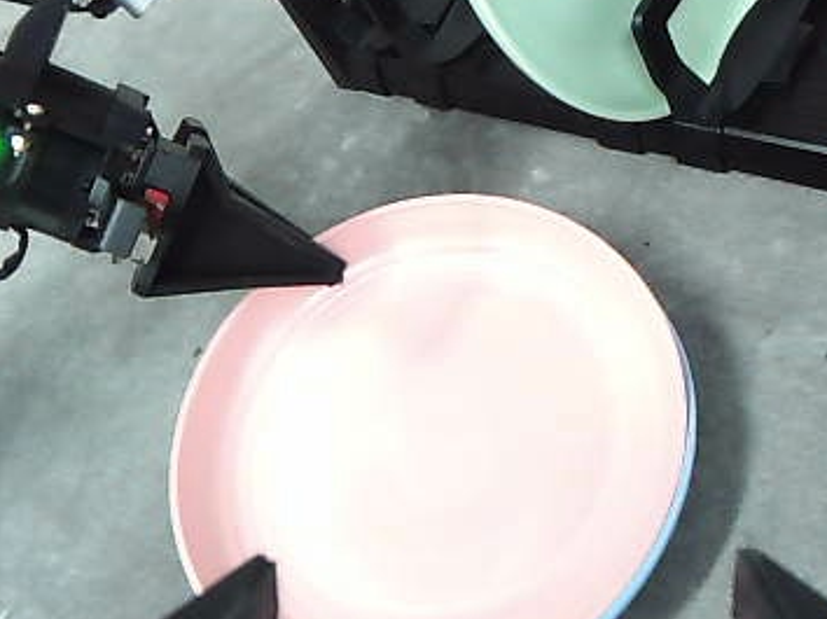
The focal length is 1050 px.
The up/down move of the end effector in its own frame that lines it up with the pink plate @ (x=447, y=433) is 4.7 inches down.
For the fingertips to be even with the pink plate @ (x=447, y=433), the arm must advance 11.0 inches.
